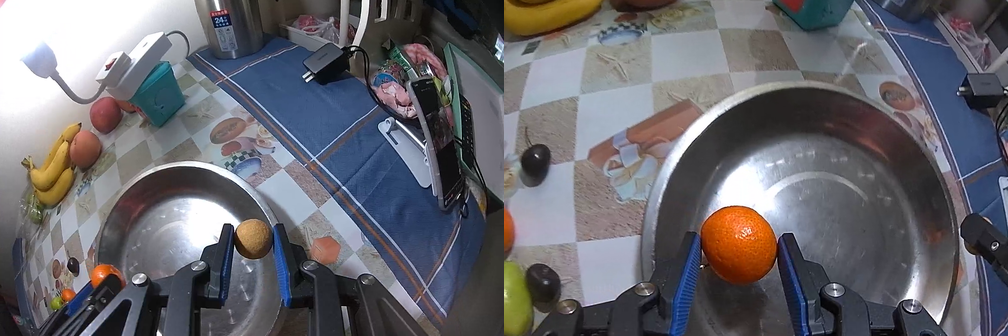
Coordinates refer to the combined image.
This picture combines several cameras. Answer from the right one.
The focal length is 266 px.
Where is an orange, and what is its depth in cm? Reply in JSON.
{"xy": [738, 244], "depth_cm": 11.3}
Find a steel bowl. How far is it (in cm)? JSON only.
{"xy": [896, 167], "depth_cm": 19.8}
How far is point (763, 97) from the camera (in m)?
0.179
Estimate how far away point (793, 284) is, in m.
0.087
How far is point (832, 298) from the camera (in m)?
0.074
